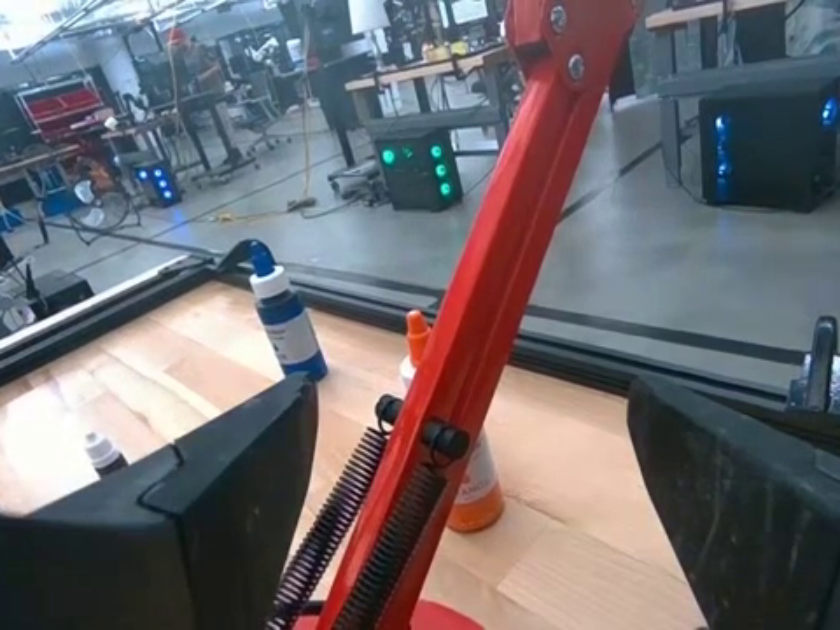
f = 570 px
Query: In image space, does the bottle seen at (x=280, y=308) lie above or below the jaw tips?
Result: Above.
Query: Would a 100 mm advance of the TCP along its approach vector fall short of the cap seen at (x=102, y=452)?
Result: Yes.
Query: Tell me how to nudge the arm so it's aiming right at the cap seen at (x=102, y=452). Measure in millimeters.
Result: 232 mm to the left and 167 mm down.
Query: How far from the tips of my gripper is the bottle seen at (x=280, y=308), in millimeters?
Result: 343 mm.
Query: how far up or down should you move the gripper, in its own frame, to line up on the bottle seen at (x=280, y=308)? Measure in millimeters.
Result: 91 mm down.
